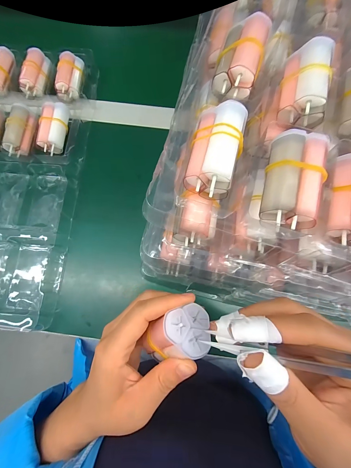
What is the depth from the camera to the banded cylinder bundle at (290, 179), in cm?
15.0
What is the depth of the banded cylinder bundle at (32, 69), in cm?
32.0
